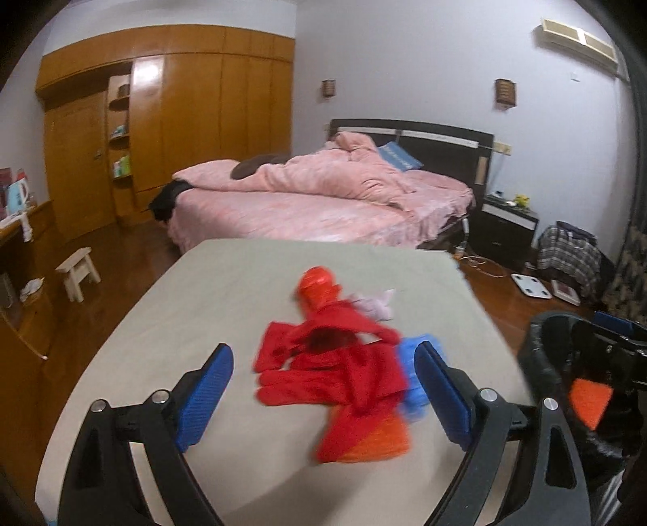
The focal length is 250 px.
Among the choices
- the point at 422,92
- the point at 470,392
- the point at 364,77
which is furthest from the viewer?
the point at 364,77

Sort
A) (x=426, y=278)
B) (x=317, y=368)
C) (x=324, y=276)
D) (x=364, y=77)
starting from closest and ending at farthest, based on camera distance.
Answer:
1. (x=317, y=368)
2. (x=324, y=276)
3. (x=426, y=278)
4. (x=364, y=77)

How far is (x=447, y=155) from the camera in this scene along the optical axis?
1.90 metres

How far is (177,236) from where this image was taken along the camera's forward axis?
1.40 m

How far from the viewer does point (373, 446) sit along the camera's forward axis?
6.26 inches

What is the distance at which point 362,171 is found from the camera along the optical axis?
3.571 ft

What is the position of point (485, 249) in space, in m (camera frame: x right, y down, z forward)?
(1.303, -0.213, 1.686)

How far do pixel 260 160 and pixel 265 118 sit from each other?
2.27 metres

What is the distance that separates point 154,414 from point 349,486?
16.8 cm

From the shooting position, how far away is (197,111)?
86.82 inches

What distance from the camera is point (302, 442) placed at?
0.18 metres

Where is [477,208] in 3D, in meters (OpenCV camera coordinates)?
(1.244, -0.546, 1.671)

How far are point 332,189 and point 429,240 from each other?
1.898 feet

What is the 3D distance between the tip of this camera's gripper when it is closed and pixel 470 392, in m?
0.08

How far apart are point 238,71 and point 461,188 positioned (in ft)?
9.89

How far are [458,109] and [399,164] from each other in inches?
33.45

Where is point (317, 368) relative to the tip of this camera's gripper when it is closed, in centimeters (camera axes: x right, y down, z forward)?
(-0.6, 5.9, 10.9)

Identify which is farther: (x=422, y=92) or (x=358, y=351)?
(x=422, y=92)

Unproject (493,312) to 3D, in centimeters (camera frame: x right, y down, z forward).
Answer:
(93.5, 20.3, 112.0)

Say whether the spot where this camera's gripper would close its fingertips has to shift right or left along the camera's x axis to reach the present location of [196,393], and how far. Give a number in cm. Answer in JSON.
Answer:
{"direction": "left", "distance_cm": 4.5}

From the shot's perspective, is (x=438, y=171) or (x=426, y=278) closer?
(x=426, y=278)

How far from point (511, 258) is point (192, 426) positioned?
212.3cm

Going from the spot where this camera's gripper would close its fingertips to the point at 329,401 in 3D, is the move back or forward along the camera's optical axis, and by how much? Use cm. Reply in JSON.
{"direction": "forward", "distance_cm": 7.9}

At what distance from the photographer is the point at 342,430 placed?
0.558 feet

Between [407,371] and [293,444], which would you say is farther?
[407,371]

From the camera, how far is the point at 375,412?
0.604 feet

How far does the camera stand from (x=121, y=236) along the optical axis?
2029 mm
